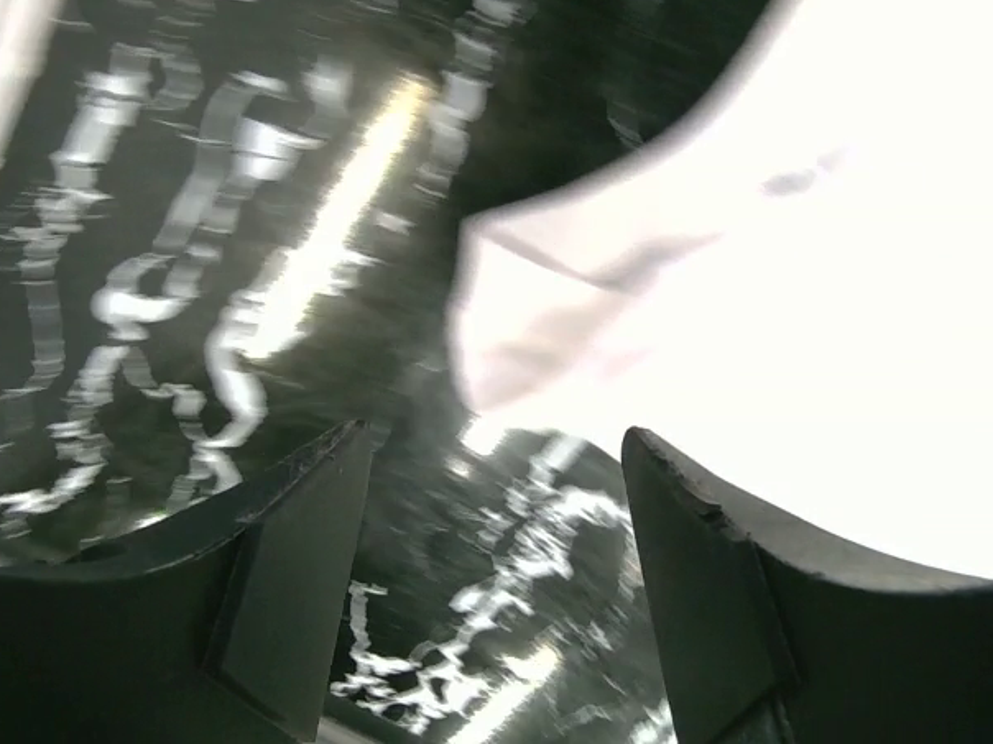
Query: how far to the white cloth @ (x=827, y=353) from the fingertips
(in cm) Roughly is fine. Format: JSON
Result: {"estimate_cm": 14}
